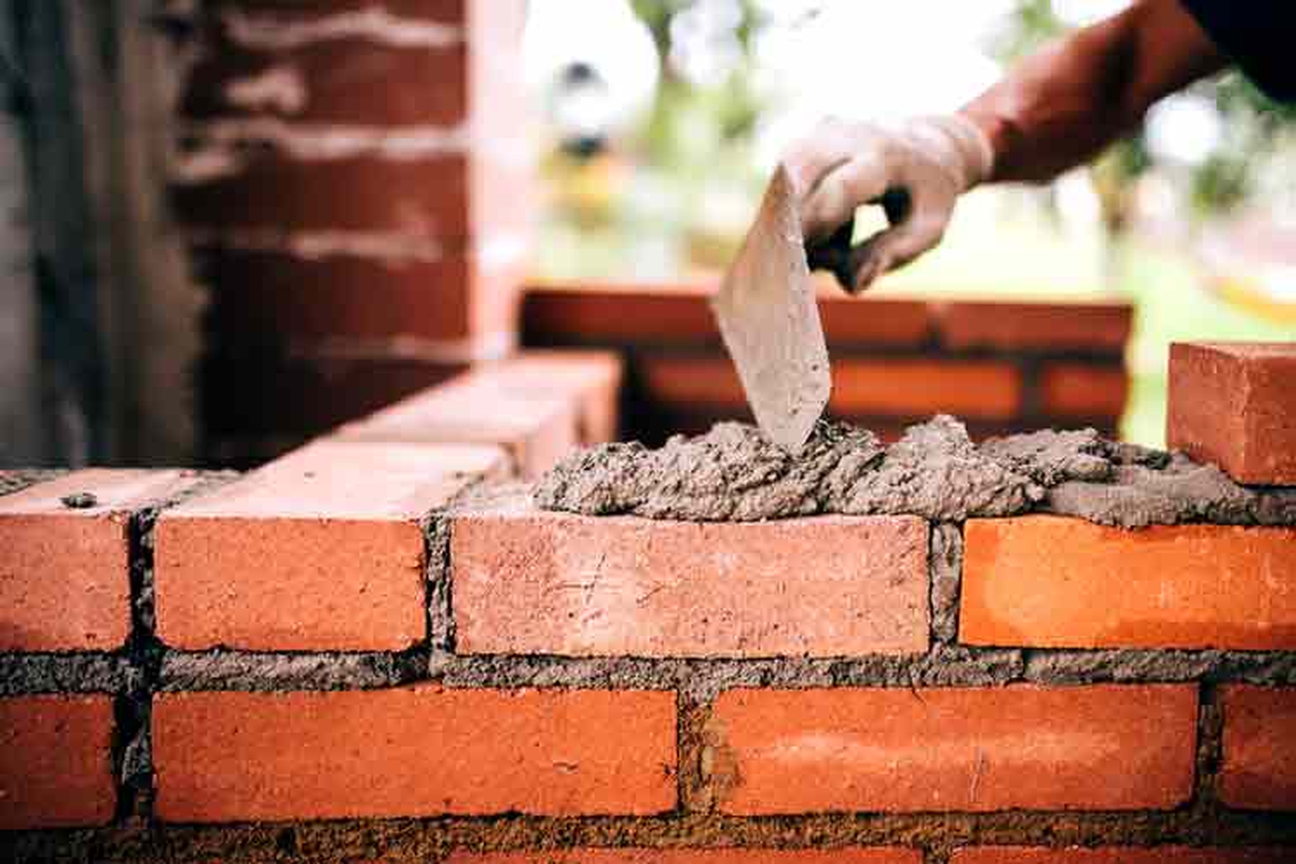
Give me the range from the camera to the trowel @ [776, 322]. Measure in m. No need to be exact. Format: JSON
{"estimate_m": 0.74}
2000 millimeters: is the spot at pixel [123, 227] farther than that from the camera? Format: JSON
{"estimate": false}
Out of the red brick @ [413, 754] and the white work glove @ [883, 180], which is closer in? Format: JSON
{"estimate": "red brick"}
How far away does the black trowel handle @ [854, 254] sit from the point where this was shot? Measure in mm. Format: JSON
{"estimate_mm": 880}
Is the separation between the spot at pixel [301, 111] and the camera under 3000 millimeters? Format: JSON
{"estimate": true}
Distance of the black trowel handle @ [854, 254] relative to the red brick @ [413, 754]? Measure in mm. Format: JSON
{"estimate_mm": 356}
